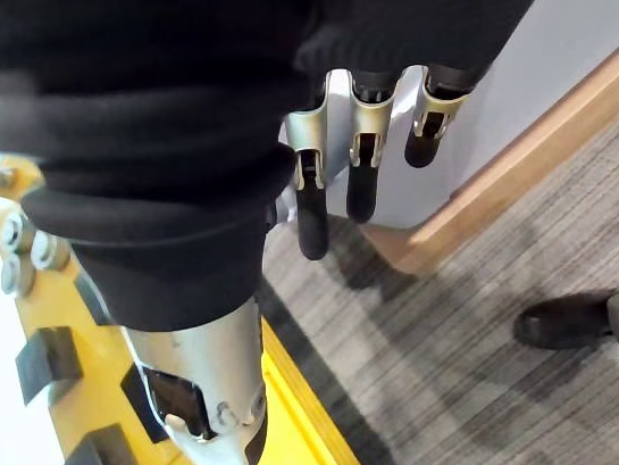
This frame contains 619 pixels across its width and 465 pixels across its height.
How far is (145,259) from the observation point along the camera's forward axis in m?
0.054

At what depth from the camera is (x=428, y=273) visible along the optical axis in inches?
23.13

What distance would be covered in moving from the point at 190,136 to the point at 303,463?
46.5 centimetres

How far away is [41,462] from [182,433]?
2.663ft

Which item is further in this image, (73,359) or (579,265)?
(73,359)

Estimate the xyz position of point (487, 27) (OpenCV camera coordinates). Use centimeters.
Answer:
(3.4, -3.9, 6.8)

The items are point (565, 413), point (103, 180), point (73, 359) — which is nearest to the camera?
point (103, 180)

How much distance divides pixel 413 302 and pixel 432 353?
8.5 cm

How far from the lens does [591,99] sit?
362 millimetres

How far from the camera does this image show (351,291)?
64.6 cm

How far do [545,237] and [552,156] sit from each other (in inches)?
5.00

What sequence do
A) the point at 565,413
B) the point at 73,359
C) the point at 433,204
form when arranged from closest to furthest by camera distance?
the point at 433,204, the point at 565,413, the point at 73,359

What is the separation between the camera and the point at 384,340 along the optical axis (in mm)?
604

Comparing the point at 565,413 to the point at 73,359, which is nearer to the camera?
the point at 565,413

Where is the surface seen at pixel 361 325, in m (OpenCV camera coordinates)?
(0.095, 0.170, 0.627)

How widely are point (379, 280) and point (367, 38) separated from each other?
0.584m

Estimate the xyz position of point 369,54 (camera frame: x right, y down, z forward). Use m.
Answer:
(0.012, -0.035, 0.069)

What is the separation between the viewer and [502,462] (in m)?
0.497

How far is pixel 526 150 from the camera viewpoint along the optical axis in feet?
1.256

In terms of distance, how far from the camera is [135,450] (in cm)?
52.5

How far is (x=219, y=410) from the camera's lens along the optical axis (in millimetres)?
68

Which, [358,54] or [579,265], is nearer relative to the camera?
[358,54]

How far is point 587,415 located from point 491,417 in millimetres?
122
